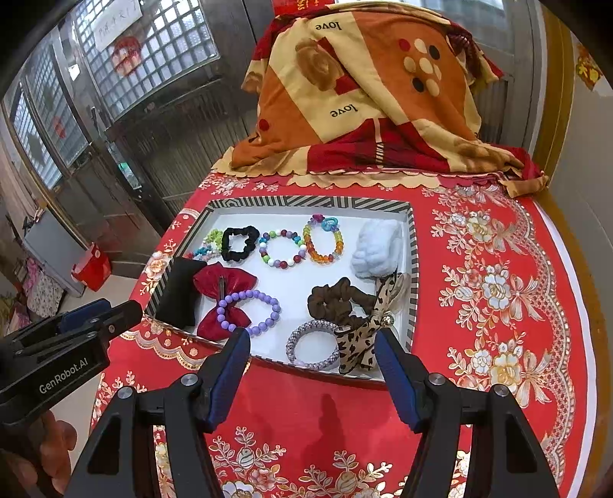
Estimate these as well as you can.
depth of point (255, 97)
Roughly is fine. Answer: 56 cm
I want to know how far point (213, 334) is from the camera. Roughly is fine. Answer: 25 cm
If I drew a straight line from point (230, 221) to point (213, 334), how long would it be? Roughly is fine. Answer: 21 cm
